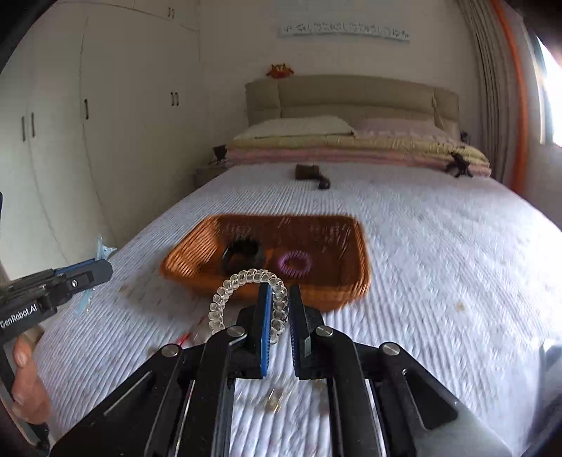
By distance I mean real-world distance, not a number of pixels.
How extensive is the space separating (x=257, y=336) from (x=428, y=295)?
30.0 centimetres

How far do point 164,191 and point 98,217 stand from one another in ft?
2.040

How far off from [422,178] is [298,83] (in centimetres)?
124.2

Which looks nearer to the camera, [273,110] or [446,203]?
[446,203]

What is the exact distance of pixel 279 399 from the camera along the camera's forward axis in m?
0.172

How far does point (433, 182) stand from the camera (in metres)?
0.748

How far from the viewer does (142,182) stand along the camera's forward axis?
1.218 meters

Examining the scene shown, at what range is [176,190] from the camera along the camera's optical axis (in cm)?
157.5

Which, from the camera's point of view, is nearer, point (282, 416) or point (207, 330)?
point (282, 416)

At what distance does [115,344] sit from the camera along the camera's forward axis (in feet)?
0.721

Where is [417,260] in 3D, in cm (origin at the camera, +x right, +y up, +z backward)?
(25.0, -4.8, -33.4)

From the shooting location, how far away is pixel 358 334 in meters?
0.231

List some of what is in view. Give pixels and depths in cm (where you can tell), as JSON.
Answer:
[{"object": "clear coil band", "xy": [245, 278]}, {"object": "headboard", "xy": [351, 95], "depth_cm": 137.0}]

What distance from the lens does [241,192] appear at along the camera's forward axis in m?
0.737

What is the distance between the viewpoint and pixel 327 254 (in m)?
0.366

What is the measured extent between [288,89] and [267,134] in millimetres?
663

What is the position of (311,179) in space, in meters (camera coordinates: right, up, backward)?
(0.120, 0.208, -0.806)

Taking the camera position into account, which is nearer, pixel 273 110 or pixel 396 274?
pixel 396 274
